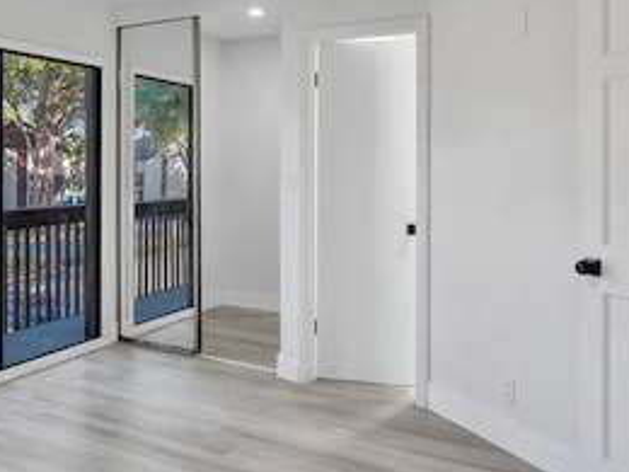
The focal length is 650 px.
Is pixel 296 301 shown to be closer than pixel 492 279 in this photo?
No

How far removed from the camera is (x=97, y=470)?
2730 mm

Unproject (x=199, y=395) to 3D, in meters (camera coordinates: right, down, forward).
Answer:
(-0.69, 0.90, 3.73)

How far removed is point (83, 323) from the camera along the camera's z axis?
180 inches

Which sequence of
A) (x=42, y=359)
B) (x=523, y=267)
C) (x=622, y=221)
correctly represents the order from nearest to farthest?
(x=622, y=221) < (x=523, y=267) < (x=42, y=359)

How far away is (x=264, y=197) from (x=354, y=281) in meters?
1.96

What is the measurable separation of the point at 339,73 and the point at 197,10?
1088mm

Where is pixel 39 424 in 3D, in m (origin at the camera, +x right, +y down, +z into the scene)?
(-1.39, 0.95, 3.14)

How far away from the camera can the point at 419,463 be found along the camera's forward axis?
123 inches

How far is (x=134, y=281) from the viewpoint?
15.9ft

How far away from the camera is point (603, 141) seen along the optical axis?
8.71ft

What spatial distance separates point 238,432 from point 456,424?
3.68 feet

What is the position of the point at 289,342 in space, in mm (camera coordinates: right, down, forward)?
(-200, 654, 4172)

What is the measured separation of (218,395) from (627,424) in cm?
200

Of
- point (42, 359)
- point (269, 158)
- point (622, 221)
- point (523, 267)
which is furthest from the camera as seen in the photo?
point (269, 158)

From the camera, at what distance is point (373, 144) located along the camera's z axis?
13.3 ft

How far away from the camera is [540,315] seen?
3.17 meters

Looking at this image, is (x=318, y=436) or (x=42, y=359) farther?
(x=42, y=359)

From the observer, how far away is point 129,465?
280 centimetres

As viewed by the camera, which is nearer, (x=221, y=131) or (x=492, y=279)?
(x=492, y=279)

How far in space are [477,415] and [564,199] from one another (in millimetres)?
1180

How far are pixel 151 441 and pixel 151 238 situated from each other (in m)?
2.45

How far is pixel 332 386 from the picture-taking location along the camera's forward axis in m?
4.10
